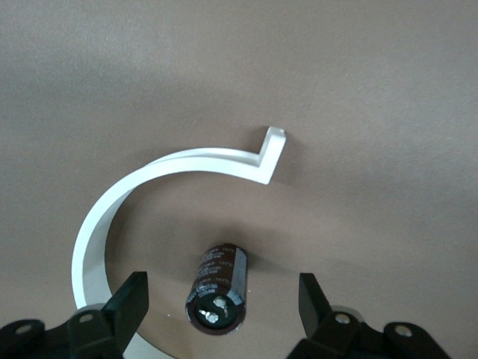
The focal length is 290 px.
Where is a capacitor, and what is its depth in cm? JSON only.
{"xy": [216, 299], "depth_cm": 13.9}
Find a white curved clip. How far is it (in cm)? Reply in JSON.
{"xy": [256, 167], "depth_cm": 14.2}
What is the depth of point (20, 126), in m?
0.169
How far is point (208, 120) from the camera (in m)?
0.162
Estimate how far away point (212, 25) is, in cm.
15.0
